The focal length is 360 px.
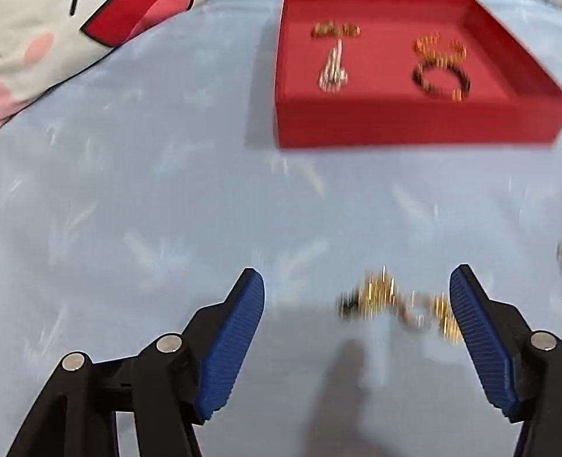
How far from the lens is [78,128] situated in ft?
0.984

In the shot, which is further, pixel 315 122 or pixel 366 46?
pixel 366 46

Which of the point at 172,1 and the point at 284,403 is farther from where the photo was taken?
the point at 172,1

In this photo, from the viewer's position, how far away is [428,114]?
223 mm

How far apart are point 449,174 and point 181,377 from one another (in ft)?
0.734

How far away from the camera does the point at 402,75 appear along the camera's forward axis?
308 mm

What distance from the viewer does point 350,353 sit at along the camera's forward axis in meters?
0.168

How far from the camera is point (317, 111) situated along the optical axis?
226 mm

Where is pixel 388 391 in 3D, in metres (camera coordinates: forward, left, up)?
(0.153, -0.047, -0.080)

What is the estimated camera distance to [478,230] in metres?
0.202

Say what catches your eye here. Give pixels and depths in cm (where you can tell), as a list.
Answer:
- dark bead bracelet (442, 82)
- gold bracelet (439, 49)
- red tray (413, 129): 23.5 cm

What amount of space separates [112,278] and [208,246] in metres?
0.065

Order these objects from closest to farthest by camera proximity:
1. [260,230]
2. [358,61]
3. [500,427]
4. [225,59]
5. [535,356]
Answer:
1. [535,356]
2. [500,427]
3. [260,230]
4. [358,61]
5. [225,59]

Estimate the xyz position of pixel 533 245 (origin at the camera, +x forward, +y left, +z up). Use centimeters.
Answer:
(18.9, -16.0, -1.7)

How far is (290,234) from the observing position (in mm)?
214

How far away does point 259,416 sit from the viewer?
0.153 m

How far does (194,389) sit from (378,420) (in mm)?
110

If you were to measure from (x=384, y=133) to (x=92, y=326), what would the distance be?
23.1 centimetres
